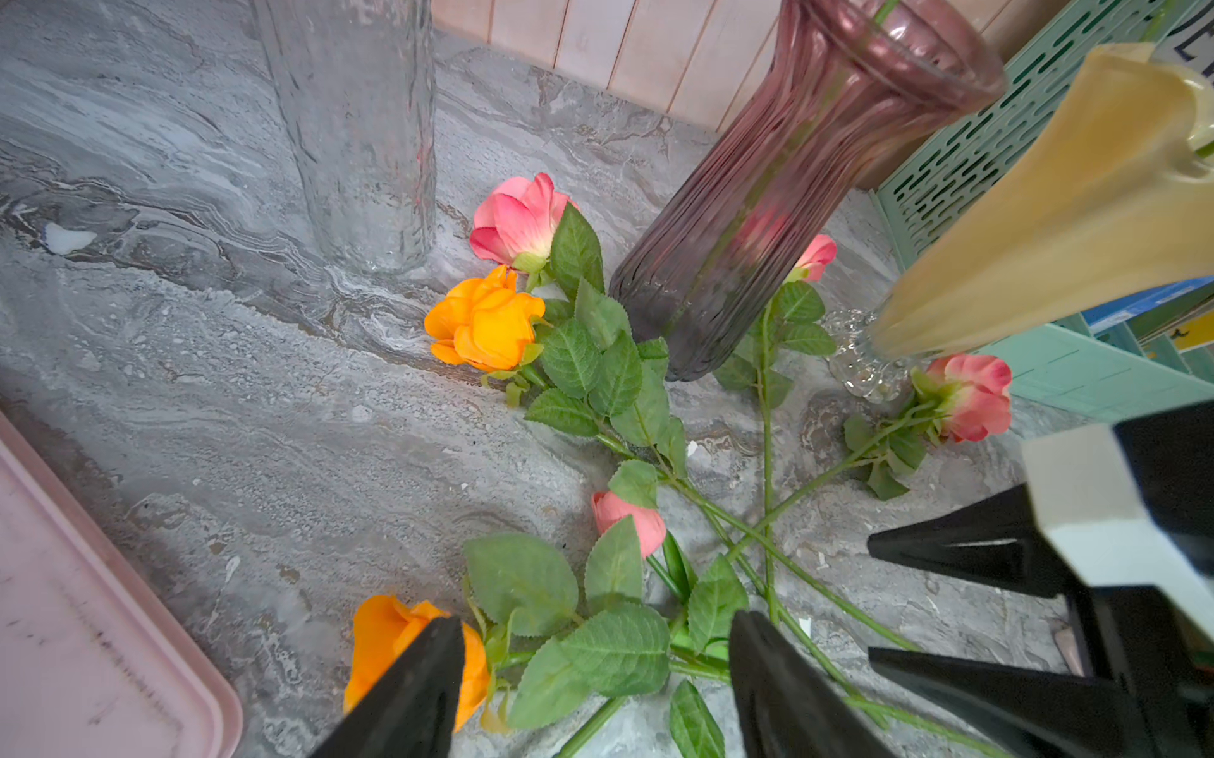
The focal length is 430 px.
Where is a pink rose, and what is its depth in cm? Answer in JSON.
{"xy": [516, 219], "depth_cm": 28.4}
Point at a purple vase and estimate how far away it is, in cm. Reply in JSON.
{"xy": [866, 85], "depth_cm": 15.1}
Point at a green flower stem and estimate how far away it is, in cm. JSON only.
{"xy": [596, 722], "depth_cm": 20.1}
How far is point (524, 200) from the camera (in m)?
0.285
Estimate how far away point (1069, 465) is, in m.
0.114
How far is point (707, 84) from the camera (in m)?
0.481
